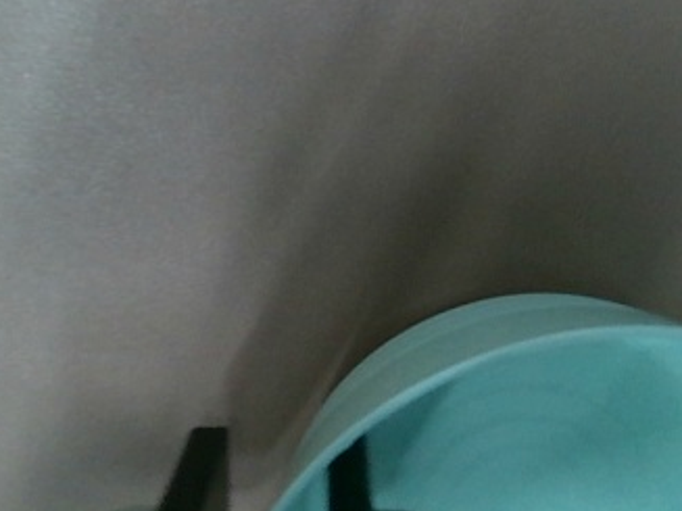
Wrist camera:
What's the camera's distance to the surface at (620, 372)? 6.6 inches
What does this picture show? It's a close-up of part of a round turquoise container on a grayish-brown surface, with two dark gripper tips at the bottom edge.
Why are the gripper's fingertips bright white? They aren't white; the fingertips are black.
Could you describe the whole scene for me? A smooth, grayish-brown surface fills most of the view, with soft shadows running across it. A rounded turquoise container, cut off by the frame, sits in the lower right. Two dark gripper fingers poke in from the bottom, one of them over the inside of the container and the other outside it.
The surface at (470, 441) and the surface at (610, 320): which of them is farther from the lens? the surface at (470, 441)
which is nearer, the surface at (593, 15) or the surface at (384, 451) the surface at (593, 15)
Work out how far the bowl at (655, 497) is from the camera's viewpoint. 6.9 inches
